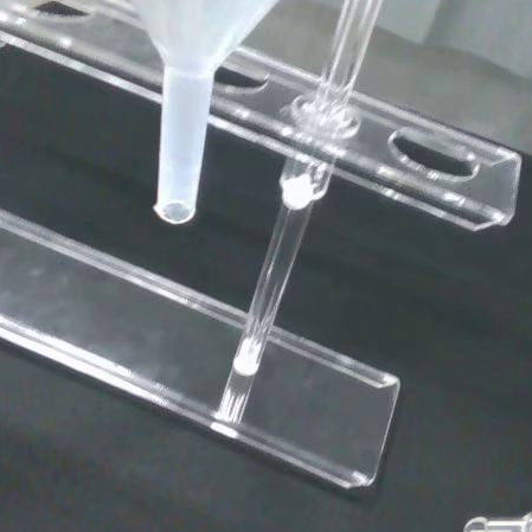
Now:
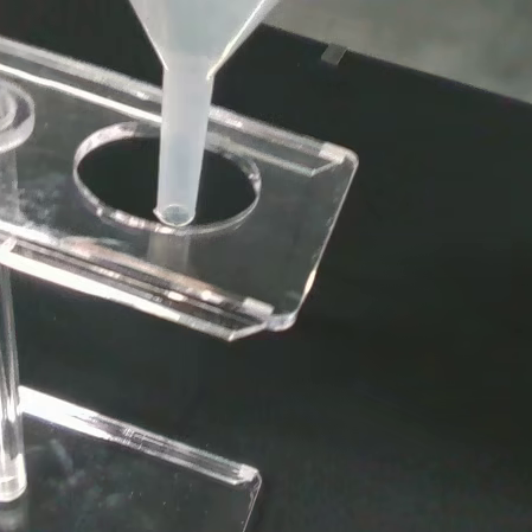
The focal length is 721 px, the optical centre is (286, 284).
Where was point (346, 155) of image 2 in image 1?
[513, 155]
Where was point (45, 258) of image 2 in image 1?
[387, 184]
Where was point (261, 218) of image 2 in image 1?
[481, 177]
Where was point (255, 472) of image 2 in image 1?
[395, 378]
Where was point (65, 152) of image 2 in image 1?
[378, 139]
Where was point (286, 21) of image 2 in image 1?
hidden
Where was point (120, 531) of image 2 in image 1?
[314, 402]
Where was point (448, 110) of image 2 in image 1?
hidden
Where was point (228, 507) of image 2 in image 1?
[376, 401]
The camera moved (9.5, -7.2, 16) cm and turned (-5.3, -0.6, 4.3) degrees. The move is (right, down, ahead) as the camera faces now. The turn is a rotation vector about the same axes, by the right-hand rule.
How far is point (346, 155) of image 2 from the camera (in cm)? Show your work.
In image 1: (513, 155)
Lens distortion: small
Corrected for the turn = (513, 155) rotated by (5.3, 0.6, -4.3) degrees = (513, 67)
Shift in x = 513 - 346 = 167 px
Pixels from centre = 513 - 286 = 227 px
Depth = (focal length · move right - pixels from centre · move ahead) / shift = (721 · 9.5 - 227 · 16) / 167 = (6849.5 - 3632) / 167 = 3217.5 / 167 = 19.3 cm
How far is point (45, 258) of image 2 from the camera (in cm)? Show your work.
In image 1: (387, 184)
Lens distortion: small
Corrected for the turn = (387, 184) rotated by (5.3, 0.6, -4.3) degrees = (386, 107)
Shift in x = 386 - 45 = 341 px
Pixels from centre = 386 - 286 = 100 px
Depth = (focal length · move right - pixels from centre · move ahead) / shift = (721 · 9.5 - 100 · 16) / 341 = (6849.5 - 1600) / 341 = 5249.5 / 341 = 15.4 cm
